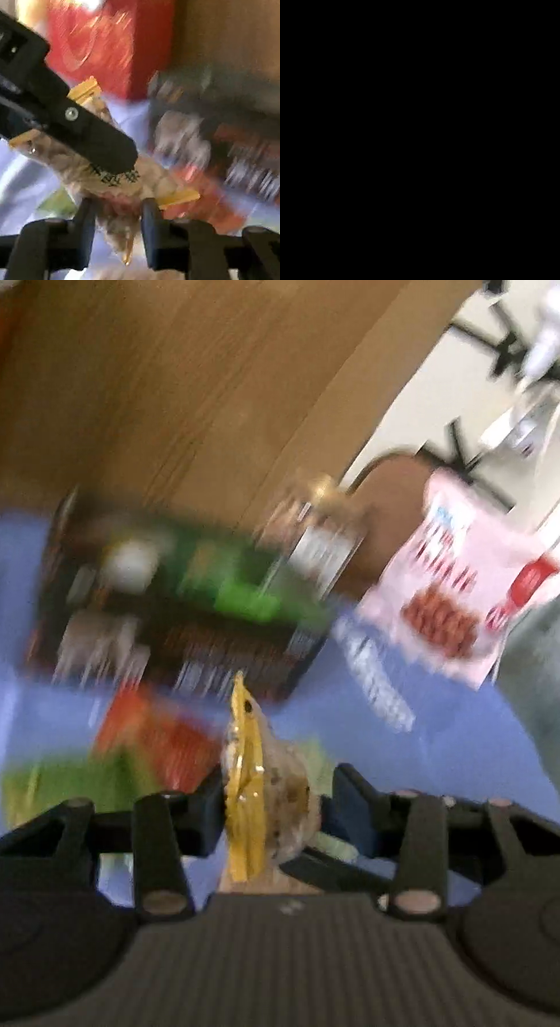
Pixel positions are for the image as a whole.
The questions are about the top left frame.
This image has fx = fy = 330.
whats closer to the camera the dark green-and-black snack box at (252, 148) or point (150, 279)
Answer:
point (150, 279)
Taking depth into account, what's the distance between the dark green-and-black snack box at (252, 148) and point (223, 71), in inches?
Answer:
about 6.4 in
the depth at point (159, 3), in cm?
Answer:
about 49.0 cm
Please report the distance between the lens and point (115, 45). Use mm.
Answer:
about 496 mm
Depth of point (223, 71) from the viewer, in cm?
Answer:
about 40.9 cm
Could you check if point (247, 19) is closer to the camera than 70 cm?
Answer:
yes
